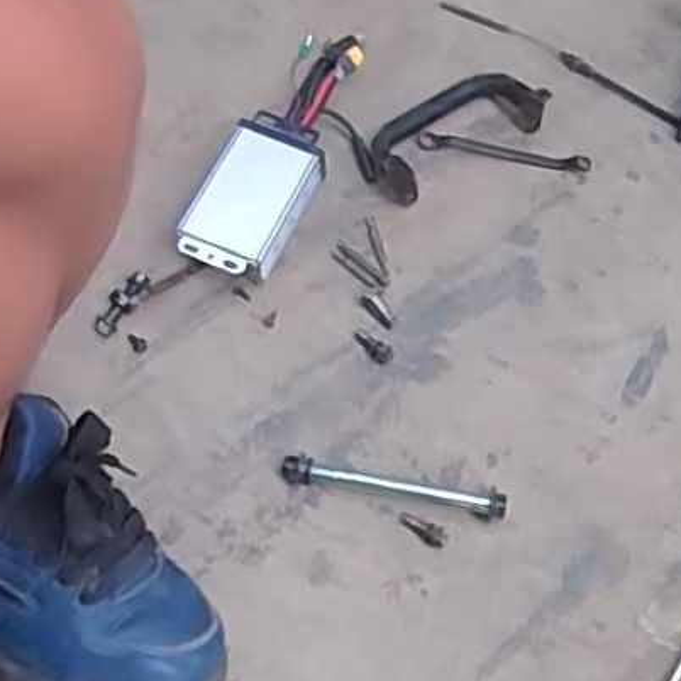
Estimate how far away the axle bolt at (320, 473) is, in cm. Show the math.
Edges: (279, 468), (507, 508)
Real span parallel to the image plane ~ 15.4 cm
Span in the image = sqrt((507 - 279)**2 + (508 - 468)**2) = 231 px
Focal length ~ 960 px
Depth = focal length * real span / span in the image = 960 * 15.4 / 231 = 64.0 cm
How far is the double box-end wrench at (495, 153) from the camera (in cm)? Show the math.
Edges: (416, 138), (591, 166)
Real span parallel to the image plane ~ 14.2 cm
Span in the image = sqrt((591 - 416)**2 + (166 - 138)**2) = 177 px
Depth = focal length * real span / span in the image = 960 * 14.2 / 177 = 77.0 cm
